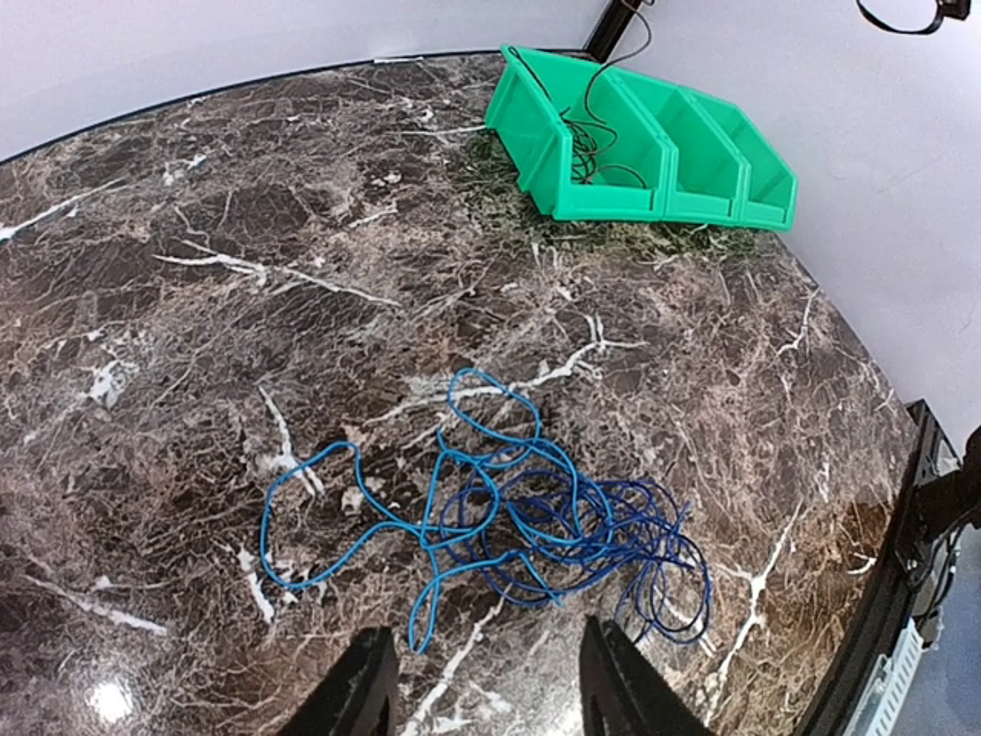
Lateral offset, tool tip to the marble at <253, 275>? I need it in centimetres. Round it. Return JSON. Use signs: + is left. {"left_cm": 15}
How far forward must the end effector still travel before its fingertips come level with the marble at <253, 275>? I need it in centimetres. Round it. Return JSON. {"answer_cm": 25}
